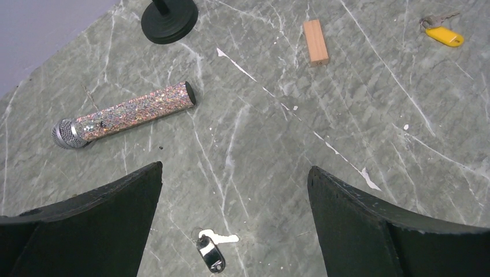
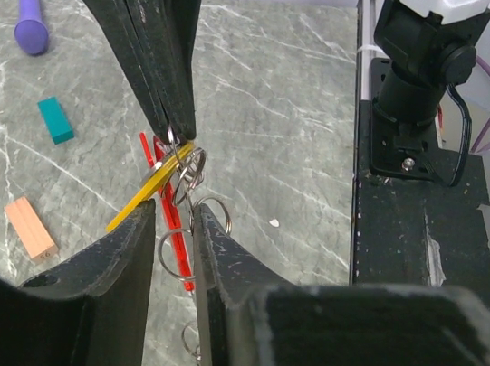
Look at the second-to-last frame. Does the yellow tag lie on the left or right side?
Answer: right
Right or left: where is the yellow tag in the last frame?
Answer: left
